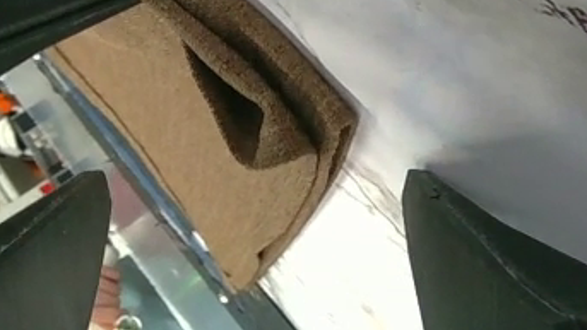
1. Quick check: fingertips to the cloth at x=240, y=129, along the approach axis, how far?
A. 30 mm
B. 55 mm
A. 30 mm
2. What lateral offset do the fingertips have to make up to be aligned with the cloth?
5 mm left
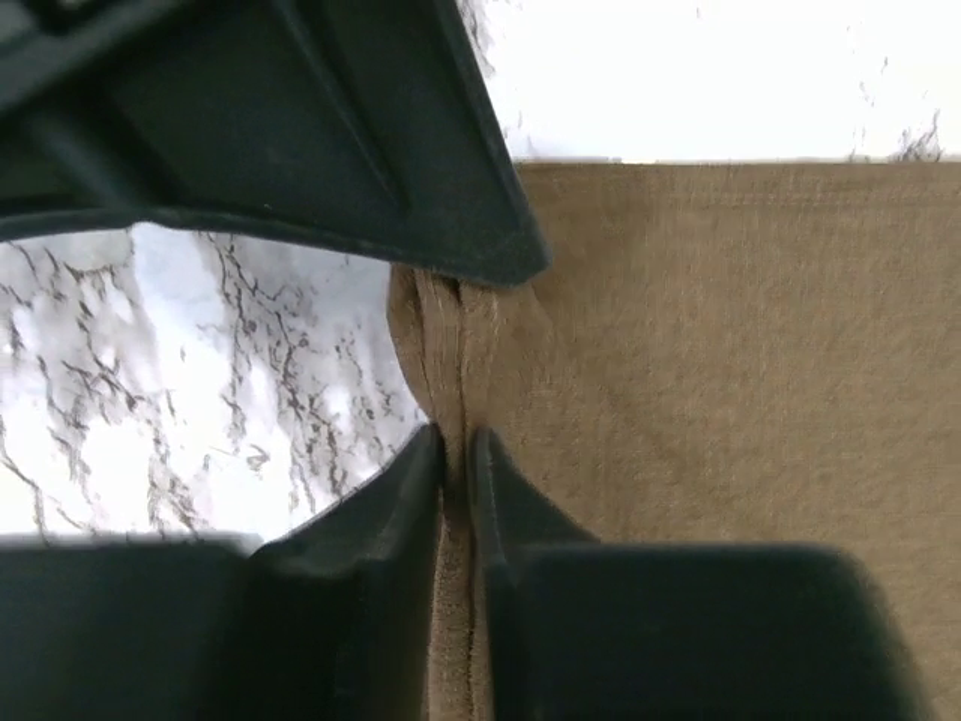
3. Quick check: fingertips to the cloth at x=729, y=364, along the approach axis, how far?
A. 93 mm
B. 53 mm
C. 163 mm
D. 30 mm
D. 30 mm
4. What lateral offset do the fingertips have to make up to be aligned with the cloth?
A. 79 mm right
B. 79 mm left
A. 79 mm right
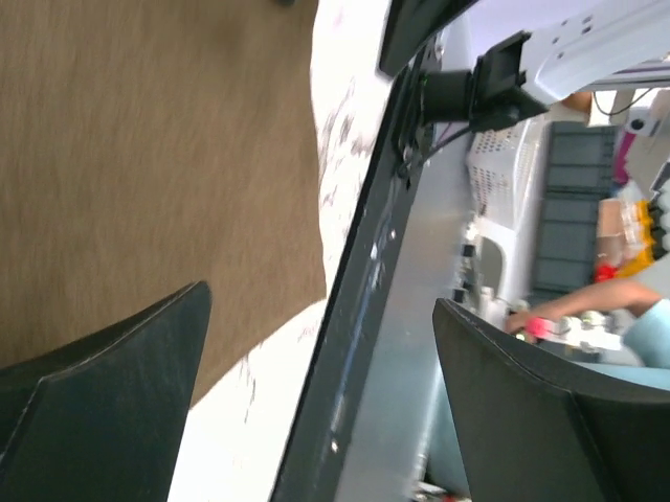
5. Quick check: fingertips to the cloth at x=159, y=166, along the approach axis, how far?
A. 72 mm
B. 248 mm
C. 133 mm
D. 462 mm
A. 72 mm
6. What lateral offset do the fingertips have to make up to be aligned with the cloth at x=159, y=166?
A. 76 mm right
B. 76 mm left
B. 76 mm left
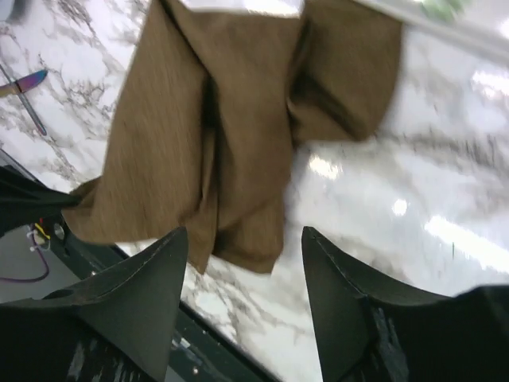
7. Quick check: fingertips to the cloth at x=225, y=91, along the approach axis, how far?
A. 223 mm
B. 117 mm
B. 117 mm
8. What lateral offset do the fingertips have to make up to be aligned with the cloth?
15 mm left
